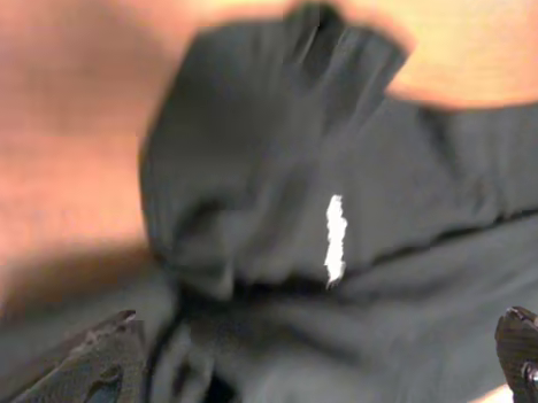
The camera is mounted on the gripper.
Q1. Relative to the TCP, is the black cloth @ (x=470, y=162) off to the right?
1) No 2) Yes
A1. 2)

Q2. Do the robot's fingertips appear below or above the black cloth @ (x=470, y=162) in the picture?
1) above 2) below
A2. 2)

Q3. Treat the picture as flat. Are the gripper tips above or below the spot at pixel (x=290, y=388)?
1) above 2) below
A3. 1)

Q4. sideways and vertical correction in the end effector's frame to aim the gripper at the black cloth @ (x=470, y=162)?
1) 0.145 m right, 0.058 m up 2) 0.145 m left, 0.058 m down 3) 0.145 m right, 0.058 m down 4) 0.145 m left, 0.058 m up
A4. 3)

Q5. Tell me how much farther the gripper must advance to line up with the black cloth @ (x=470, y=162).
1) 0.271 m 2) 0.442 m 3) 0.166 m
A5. 1)

